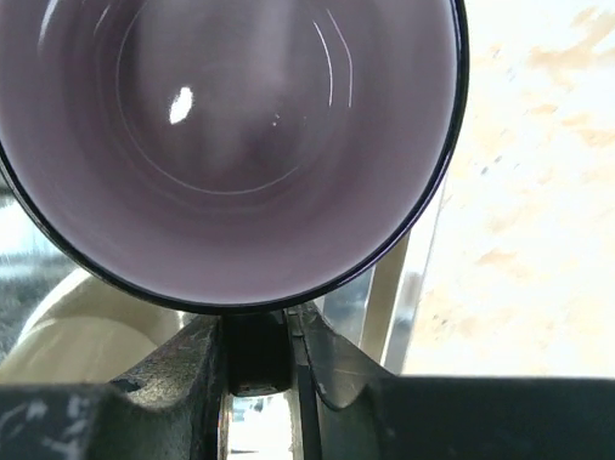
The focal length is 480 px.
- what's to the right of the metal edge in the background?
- a pale surface with tan, mottled patches is to the right of the metal edge.
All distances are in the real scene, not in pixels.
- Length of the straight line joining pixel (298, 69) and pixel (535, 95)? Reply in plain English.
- The vector from pixel (298, 69) to pixel (535, 95) has a length of 13.6 centimetres.
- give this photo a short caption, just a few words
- dark-rimmed cup held by a gripper
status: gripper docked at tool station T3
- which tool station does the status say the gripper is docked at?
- the status says it's docked at tool station T3.
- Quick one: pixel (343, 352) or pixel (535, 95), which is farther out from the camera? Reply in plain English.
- Seen from the camera, of pixel (535, 95) and pixel (343, 352) the further one is pixel (535, 95).
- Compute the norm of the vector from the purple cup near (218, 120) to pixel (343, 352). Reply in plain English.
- The 3D distance between the purple cup near (218, 120) and pixel (343, 352) comes to 6.7 centimetres.
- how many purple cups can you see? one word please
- one
